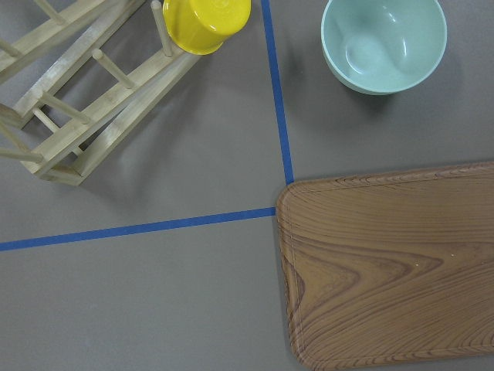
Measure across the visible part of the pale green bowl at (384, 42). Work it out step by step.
Physical size: about 13.1 cm
Edges: (322, 47), (445, 47)
Apparent size = 445 - 322 = 123 px
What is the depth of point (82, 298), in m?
0.43
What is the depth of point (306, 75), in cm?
44.2
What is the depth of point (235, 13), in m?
0.35
